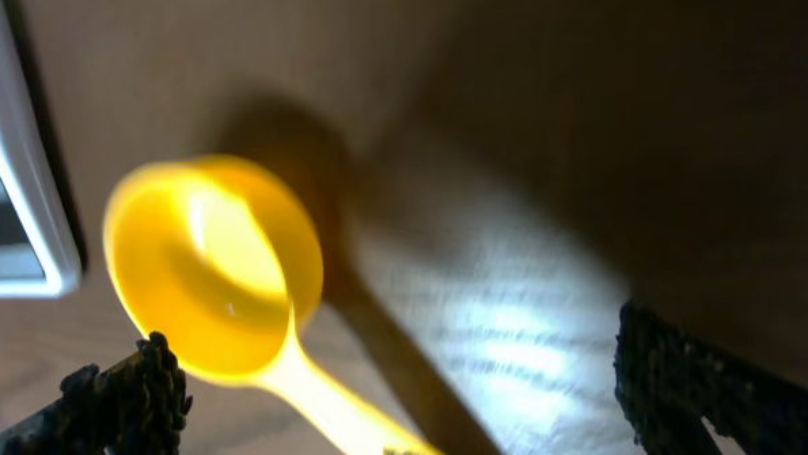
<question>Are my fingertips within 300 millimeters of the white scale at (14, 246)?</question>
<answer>yes</answer>
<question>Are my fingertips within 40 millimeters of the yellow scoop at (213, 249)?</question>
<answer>no</answer>
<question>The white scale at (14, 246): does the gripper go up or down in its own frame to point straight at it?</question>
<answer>down</answer>
